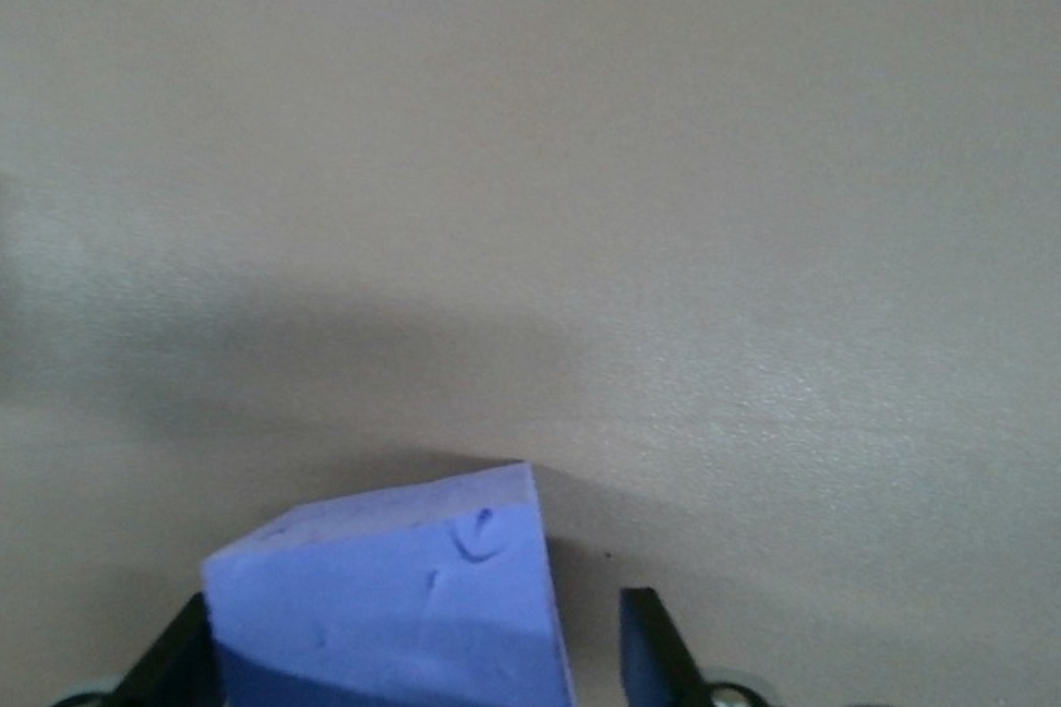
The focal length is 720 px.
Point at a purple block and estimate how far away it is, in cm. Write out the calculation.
Location: (386, 628)
Edges: (225, 681), (557, 622)
Span in pixels = sqrt((557 - 225)^2 + (681 - 622)^2) = 337 px
Physical span: about 6.1 cm
Distance = focal length * physical span / span in pixels = 720 * 6.1 / 337 = 13.0 cm
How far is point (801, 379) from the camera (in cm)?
18.7
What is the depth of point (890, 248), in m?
0.188
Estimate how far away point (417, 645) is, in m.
0.125
